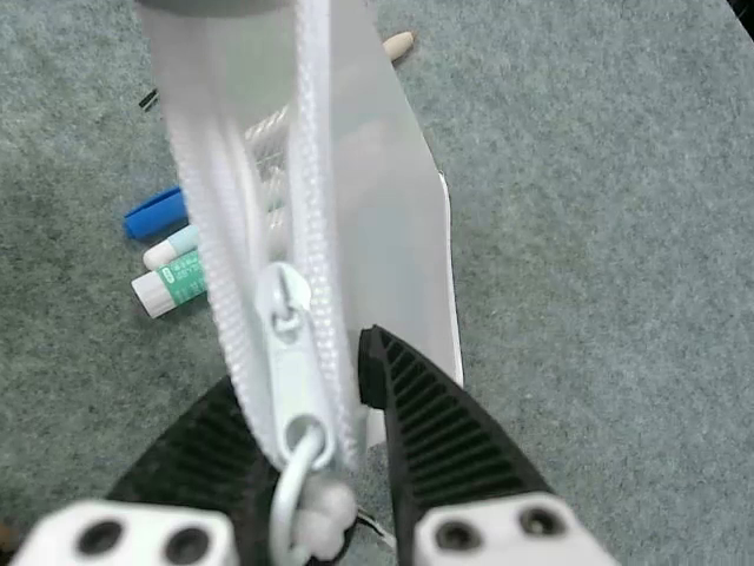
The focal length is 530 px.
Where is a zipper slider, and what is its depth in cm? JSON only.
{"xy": [284, 294], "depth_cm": 9.8}
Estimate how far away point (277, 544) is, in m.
0.091
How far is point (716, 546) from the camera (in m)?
0.324
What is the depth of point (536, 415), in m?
0.299
